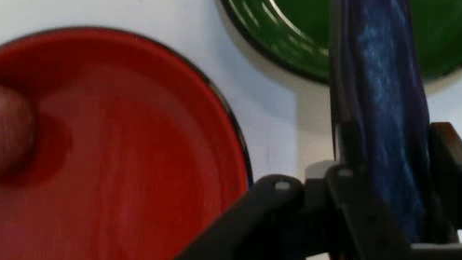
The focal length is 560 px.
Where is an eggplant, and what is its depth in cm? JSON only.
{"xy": [379, 107], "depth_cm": 17.8}
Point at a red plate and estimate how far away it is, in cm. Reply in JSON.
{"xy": [139, 161], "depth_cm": 38.3}
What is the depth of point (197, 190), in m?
0.37
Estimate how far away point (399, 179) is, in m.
0.17
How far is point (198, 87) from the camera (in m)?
0.36
